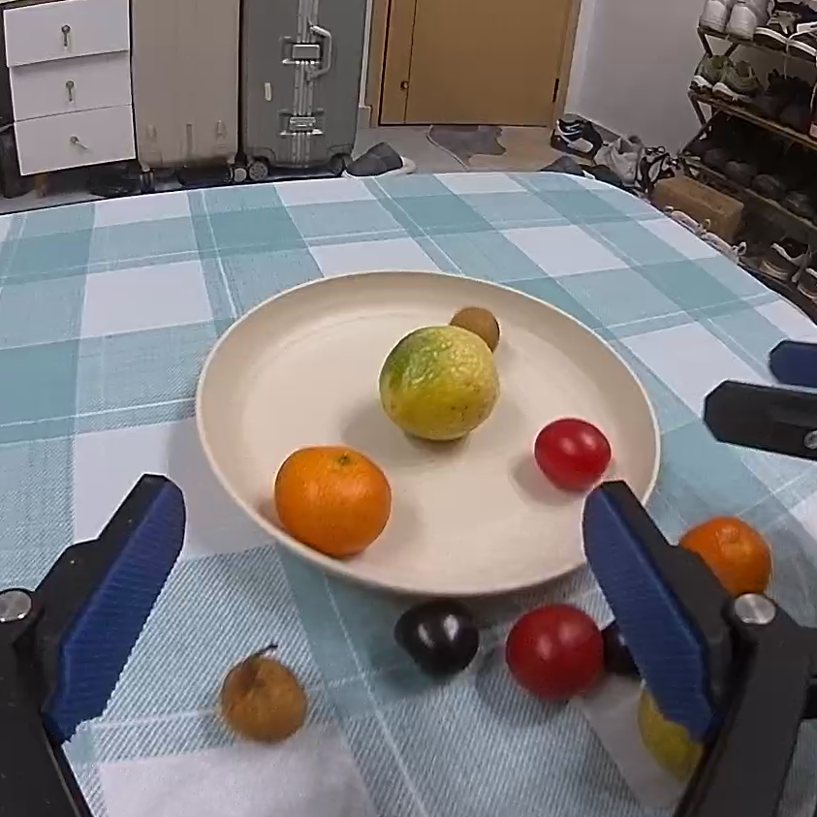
Input: I'm wondering how far the yellow-green citrus at column 438, row 385 is from the cream plate at column 293, row 346. Answer in a sentence.
Output: The direct distance between the cream plate and the yellow-green citrus works out to 12.0 centimeters.
Input: How wide do my fingers need to spread to hold the yellow-green citrus? Answer in a sentence.
Output: The span of the yellow-green citrus from edge to edge is 5.9 centimeters.
Input: Seen from the camera, which is farther off, the yellow-green citrus or the cream plate? Answer in a sentence.
Output: Of the yellow-green citrus and the cream plate, the one farther from the camera is the cream plate.
Input: Can you estimate how far the shoe rack at column 797, row 104 is from the red tomato at column 571, row 455? Answer in a sentence.
Output: The red tomato and the shoe rack are 200.8 centimeters apart.
Input: How far does the camera sit from the red tomato? Answer in a sentence.
Output: Looking through the camera, the red tomato is about 28.3 centimeters away.
Input: So how far away from us is the shoe rack in this picture? Answer in a sentence.
Output: The z-distance from the camera to the shoe rack is 156.8 centimeters.
